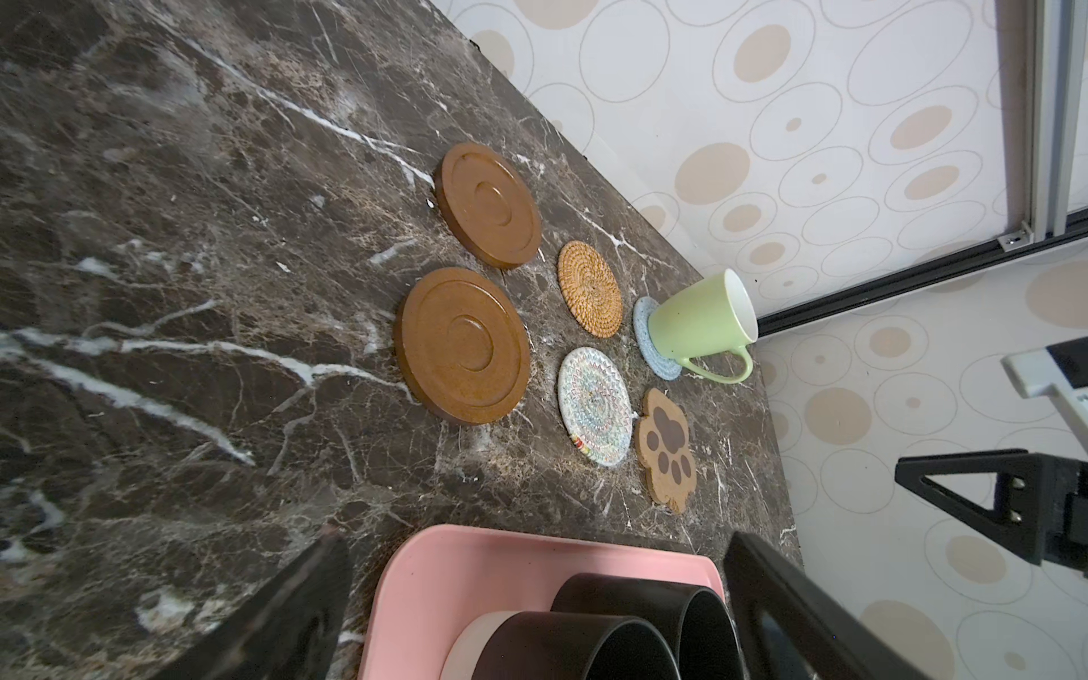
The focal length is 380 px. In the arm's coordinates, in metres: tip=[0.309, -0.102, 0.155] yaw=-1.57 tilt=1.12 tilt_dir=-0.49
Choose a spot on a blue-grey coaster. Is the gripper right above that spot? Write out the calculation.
Blue-grey coaster: at (666, 369)
Spot straight below the gripper: (330, 552)
Error right in the picture ≈ 0.353 m
Error up in the picture ≈ 0.182 m
Picture right, in the arm's axes = (cos(yaw), sin(yaw)) = (cos(-1.57), sin(-1.57)) = (0.001, -1.000)
Picture up, in the arm's axes = (-sin(yaw), cos(yaw)) = (1.000, 0.001)
Move = error right × picture right + error up × picture up = 0.353 × (0.001, -1.000) + 0.182 × (1.000, 0.001) = (0.182, -0.353) m
Goal = tip + move = (0.309, -0.102) + (0.182, -0.353) = (0.491, -0.455) m
Distance to move = √(0.182² + (-0.353)²) = 0.397 m
Lined up (within 0.02 m)? 0.397 ≥ 0.02, so no
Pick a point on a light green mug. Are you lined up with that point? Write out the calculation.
Light green mug: at (704, 322)
Spot straight below the gripper: (330, 552)
Error right in the picture ≈ 0.316 m
Error up in the picture ≈ 0.204 m
Picture right, in the arm's axes = (cos(yaw), sin(yaw)) = (cos(-1.57), sin(-1.57)) = (0.001, -1.000)
Picture up, in the arm's axes = (-sin(yaw), cos(yaw)) = (1.000, 0.001)
Move = error right × picture right + error up × picture up = 0.316 × (0.001, -1.000) + 0.204 × (1.000, 0.001) = (0.204, -0.316) m
Goal = tip + move = (0.309, -0.102) + (0.204, -0.316) = (0.513, -0.418) m
Distance to move = √(0.204² + (-0.316)²) = 0.376 m
Lined up (within 0.02 m)? 0.376 ≥ 0.02, so no
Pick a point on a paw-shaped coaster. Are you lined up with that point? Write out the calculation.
Paw-shaped coaster: at (663, 449)
Spot straight below the gripper: (330, 552)
Error right in the picture ≈ 0.324 m
Error up in the picture ≈ 0.087 m
Picture right, in the arm's axes = (cos(yaw), sin(yaw)) = (cos(-1.57), sin(-1.57)) = (0.001, -1.000)
Picture up, in the arm's axes = (-sin(yaw), cos(yaw)) = (1.000, 0.001)
Move = error right × picture right + error up × picture up = 0.324 × (0.001, -1.000) + 0.087 × (1.000, 0.001) = (0.087, -0.324) m
Goal = tip + move = (0.309, -0.102) + (0.087, -0.324) = (0.396, -0.426) m
Distance to move = √(0.087² + (-0.324)²) = 0.335 m
Lined up (within 0.02 m)? 0.335 ≥ 0.02, so no
